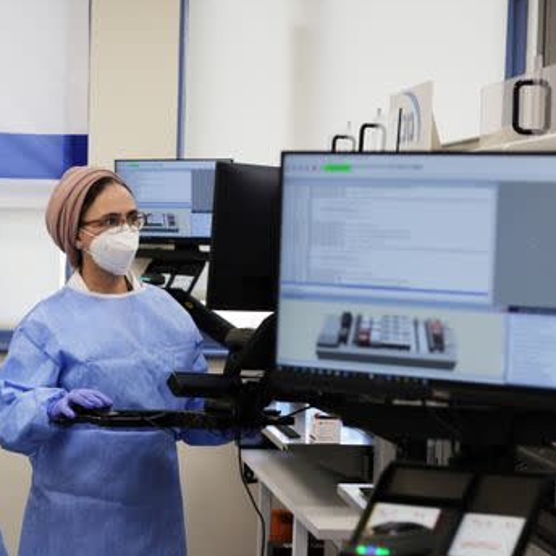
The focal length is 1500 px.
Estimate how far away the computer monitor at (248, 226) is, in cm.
246.5
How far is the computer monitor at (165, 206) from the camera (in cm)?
500.4
